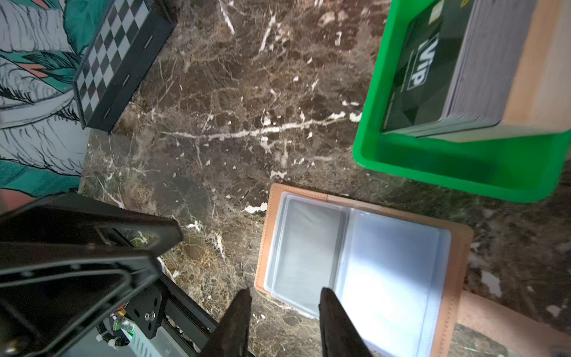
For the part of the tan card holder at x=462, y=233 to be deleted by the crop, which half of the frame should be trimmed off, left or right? right
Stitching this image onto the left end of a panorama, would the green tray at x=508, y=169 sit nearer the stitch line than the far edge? yes
